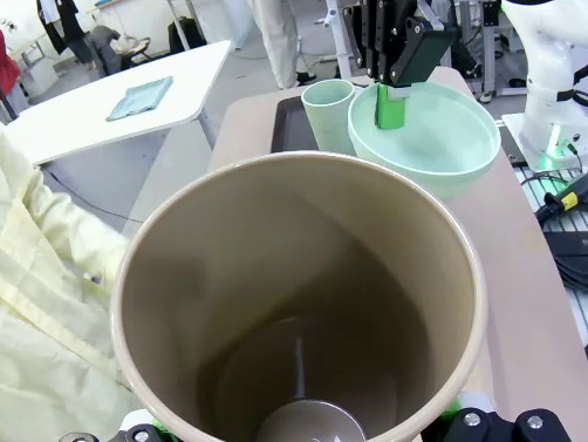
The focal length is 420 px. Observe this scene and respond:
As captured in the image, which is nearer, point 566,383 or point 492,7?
point 566,383

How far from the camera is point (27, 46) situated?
4.68 meters

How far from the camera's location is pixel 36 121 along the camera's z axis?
1.55 m

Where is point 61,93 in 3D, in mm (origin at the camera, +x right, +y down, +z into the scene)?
(-2979, -1653, 4740)

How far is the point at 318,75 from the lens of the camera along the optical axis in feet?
9.98

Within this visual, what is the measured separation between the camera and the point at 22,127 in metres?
1.57

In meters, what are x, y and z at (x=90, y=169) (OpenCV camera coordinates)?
(-1.453, -0.373, 2.799)

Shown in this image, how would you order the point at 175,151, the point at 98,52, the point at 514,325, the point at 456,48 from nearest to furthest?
the point at 514,325, the point at 456,48, the point at 175,151, the point at 98,52

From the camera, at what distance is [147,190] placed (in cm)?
244.9

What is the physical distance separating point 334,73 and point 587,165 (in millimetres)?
2443

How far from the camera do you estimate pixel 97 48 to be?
11.180 feet

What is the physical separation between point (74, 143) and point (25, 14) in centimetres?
502.2

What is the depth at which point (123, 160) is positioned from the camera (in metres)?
2.78

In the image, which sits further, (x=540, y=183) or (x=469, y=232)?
(x=540, y=183)

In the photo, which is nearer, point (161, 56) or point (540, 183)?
point (540, 183)

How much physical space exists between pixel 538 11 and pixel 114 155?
281.9 centimetres

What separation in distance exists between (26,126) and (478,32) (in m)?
2.65

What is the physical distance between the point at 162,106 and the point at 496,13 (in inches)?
72.80

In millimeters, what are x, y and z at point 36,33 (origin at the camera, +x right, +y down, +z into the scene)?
(-3510, -2591, 4691)

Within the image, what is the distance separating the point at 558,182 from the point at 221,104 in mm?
2688

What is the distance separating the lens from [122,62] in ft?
11.49

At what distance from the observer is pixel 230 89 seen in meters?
3.29

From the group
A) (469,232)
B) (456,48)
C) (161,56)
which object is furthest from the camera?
(161,56)
